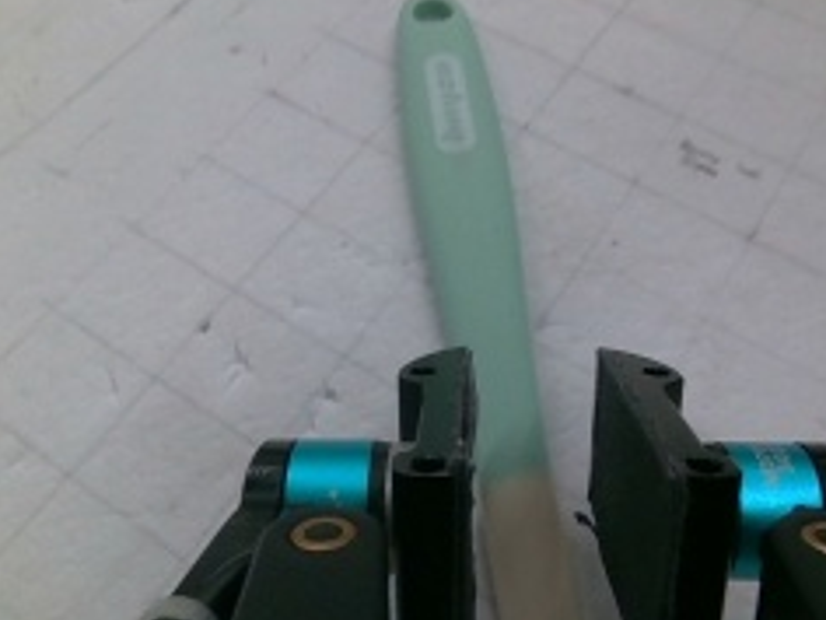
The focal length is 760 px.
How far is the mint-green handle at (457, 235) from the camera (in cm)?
13.4
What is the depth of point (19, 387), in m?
0.12
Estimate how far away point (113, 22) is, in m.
0.16
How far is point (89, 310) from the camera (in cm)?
12.9
